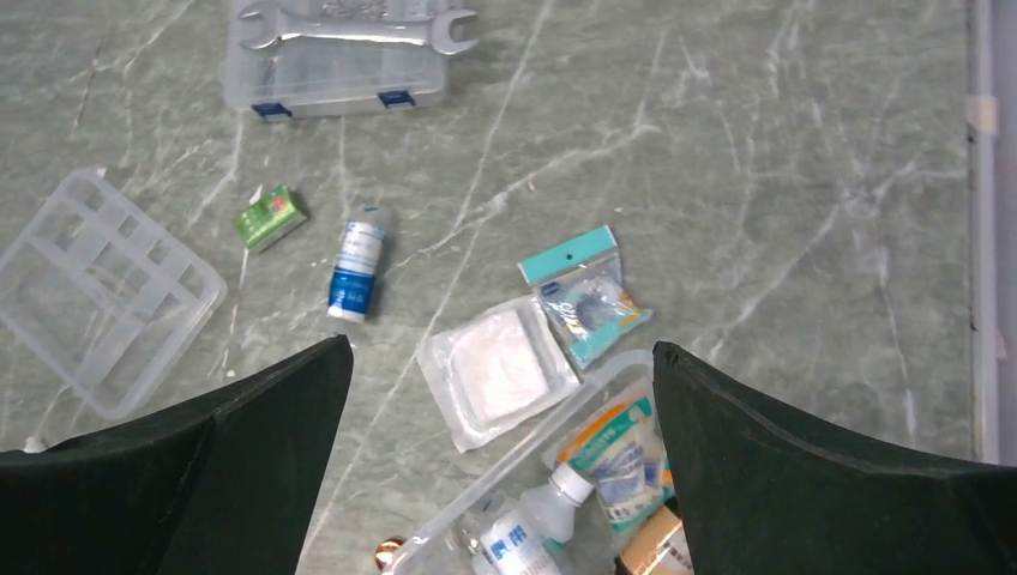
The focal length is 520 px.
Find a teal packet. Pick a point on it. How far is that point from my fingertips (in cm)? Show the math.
Where the fingertips would meet: at (497, 350), depth ≈ 14.9 cm
Teal packet: at (573, 274), depth ≈ 42.3 cm
Forward = object depth - fingertip depth = 42.3 - 14.9 = 27.4 cm
Right of the fingertips ≈ 5.1 cm
Down from the fingertips ≈ -2.7 cm
Straight-line distance = √(forward² + right² + down²) = √(27.4² + 5.1² + (-2.7)²) = 28.0 cm
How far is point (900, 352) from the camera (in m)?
0.388
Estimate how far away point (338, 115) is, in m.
0.491
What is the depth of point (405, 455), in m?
0.427
